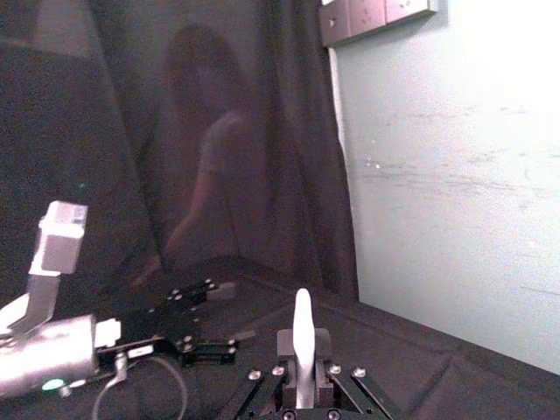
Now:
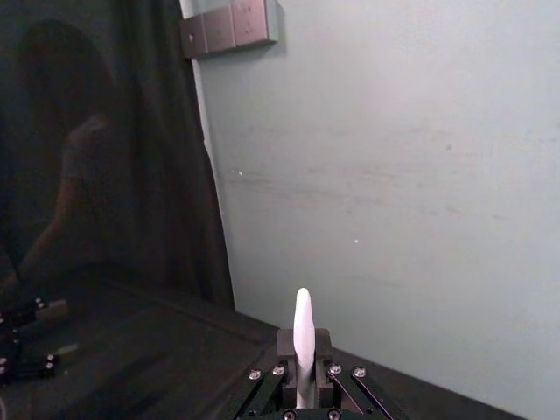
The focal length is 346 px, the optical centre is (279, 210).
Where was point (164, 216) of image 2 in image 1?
[293, 211]
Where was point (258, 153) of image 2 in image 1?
[402, 143]
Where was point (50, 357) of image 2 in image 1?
[231, 341]
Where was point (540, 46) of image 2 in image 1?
out of view
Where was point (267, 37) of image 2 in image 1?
[427, 7]
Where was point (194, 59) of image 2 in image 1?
[331, 48]
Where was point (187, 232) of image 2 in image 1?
[315, 229]
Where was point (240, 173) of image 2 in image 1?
[377, 166]
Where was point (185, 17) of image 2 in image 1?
[325, 2]
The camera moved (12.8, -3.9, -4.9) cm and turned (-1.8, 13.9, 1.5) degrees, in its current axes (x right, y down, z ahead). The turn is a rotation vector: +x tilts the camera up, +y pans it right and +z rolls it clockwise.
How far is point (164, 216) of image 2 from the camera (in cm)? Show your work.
In image 1: (293, 211)
Lens distortion: small
Without the rotation = (293, 211) rotated by (1.8, -13.9, -1.5) degrees = (208, 201)
Shift in x = 208 - 164 = 44 px
Pixels from centre = 208 - 279 = -71 px
Depth = (focal length · move right - pixels from centre · move ahead) / shift = (346 · 12.8 - (-71) · (-4.9)) / 44 = (4428.8 - 347.9) / 44 = 4080.9 / 44 = 92.7 cm
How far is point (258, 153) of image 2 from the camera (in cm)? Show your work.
In image 1: (402, 143)
Lens distortion: small
Without the rotation = (402, 143) rotated by (1.8, -13.9, -1.5) degrees = (312, 133)
Shift in x = 312 - 258 = 54 px
Pixels from centre = 312 - 279 = 33 px
Depth = (focal length · move right - pixels from centre · move ahead) / shift = (346 · 12.8 - 33 · (-4.9)) / 54 = (4428.8 - (-161.7)) / 54 = 4590.5 / 54 = 85.0 cm
